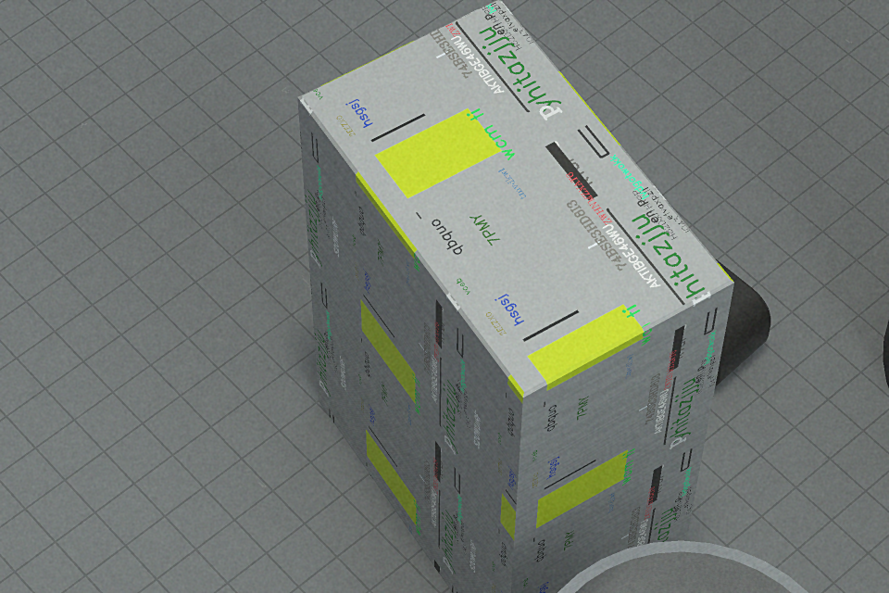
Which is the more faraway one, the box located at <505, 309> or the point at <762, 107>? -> The point at <762, 107>
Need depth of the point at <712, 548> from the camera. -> 24.0 in
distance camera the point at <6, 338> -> 30.2 in
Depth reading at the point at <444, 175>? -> 24.2 in
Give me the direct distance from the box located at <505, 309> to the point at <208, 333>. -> 7.6 in
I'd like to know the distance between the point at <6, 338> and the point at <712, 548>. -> 10.1 in
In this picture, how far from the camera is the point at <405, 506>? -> 28.4 in
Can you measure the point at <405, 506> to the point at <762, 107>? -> 7.5 in
